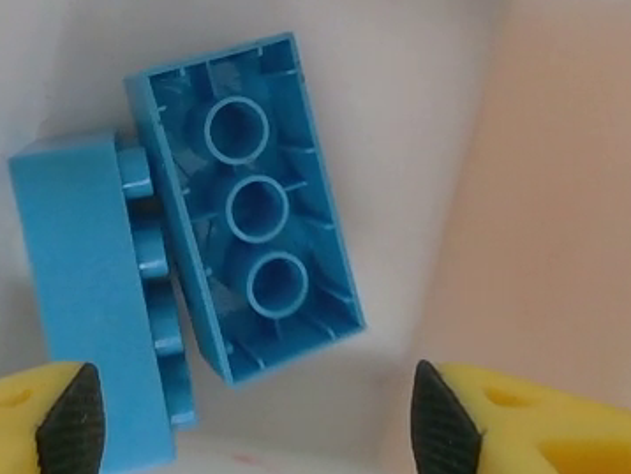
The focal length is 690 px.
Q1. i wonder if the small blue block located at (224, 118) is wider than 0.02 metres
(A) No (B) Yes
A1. B

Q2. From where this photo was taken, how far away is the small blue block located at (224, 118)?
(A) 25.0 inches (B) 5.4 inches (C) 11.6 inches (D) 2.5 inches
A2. B

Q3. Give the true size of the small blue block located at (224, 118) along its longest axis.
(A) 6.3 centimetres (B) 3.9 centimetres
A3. A

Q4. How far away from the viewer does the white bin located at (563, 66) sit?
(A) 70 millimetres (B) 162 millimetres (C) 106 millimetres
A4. B

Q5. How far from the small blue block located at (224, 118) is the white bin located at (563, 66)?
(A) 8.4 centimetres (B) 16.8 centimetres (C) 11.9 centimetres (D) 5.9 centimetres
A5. A

